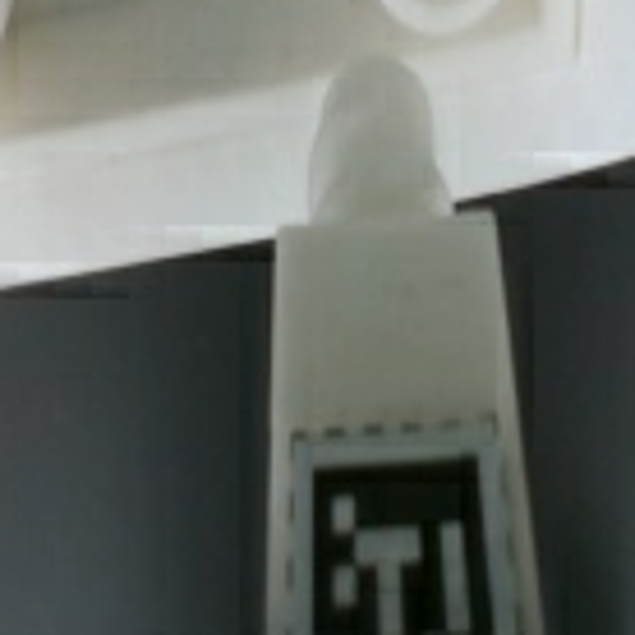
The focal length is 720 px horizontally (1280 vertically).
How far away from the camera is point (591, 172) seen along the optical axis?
0.20 metres

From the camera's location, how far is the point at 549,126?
160 mm

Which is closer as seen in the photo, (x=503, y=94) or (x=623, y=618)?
(x=503, y=94)

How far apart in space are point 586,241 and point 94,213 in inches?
5.54

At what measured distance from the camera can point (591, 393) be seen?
0.25 meters

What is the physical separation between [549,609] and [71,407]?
210 millimetres

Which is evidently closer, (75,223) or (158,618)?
(75,223)

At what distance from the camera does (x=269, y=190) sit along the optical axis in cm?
17.1

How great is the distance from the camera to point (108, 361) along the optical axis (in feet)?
0.84

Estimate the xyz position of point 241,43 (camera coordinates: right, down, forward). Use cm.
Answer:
(-1.7, -3.5, 16.4)

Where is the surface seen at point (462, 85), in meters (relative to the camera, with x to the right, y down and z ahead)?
(0.032, -0.028, 0.156)

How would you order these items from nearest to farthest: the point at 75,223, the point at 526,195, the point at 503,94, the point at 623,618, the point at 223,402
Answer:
1. the point at 503,94
2. the point at 75,223
3. the point at 526,195
4. the point at 223,402
5. the point at 623,618

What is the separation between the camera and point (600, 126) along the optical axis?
0.16 metres

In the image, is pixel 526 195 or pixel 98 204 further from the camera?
pixel 526 195

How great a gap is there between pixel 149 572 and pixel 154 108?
18.6 centimetres

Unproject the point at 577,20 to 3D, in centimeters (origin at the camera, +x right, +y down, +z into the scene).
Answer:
(5.4, -3.4, 14.7)

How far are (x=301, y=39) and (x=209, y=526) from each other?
17.0 cm

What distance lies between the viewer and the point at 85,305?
242mm

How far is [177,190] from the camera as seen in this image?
0.567ft

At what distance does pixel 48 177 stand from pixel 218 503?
138 mm

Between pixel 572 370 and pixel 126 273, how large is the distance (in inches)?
5.88

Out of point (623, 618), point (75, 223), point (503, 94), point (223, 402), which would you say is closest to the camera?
point (503, 94)

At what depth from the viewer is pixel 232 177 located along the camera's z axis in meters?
0.17
